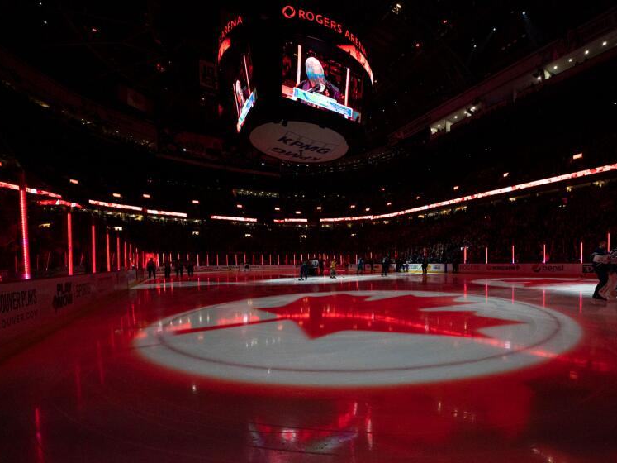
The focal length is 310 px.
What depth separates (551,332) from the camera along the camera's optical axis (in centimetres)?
444

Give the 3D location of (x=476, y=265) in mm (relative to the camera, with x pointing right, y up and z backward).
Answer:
(13304, -2703, -23730)

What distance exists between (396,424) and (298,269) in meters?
34.2

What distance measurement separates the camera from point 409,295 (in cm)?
948

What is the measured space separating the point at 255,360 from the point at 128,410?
1.35 metres

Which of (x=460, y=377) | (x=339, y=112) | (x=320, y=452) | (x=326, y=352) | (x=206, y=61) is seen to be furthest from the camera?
(x=206, y=61)

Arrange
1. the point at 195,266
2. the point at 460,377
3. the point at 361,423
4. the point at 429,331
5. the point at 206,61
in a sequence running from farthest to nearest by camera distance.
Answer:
the point at 195,266 > the point at 206,61 > the point at 429,331 > the point at 460,377 > the point at 361,423

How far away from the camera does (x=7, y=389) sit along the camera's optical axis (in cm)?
303

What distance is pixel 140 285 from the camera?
16735mm

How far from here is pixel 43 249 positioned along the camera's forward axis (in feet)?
21.4

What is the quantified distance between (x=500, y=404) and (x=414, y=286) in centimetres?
1102

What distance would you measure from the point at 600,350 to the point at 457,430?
2937 millimetres

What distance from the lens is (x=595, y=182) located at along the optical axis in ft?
75.2

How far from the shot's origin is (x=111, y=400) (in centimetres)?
268

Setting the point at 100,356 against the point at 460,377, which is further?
the point at 100,356

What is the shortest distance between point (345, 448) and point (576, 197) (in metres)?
29.6

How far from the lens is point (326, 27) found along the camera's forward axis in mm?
11512

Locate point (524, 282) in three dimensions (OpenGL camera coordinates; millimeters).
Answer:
(10228, -2399, -14110)

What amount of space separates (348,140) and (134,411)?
1394 centimetres

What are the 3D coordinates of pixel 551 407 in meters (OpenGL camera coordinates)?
(1.84, -1.33, -2.26)

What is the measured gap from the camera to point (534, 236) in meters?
22.4

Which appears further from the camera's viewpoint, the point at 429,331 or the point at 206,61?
the point at 206,61

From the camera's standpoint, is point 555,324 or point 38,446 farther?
point 555,324
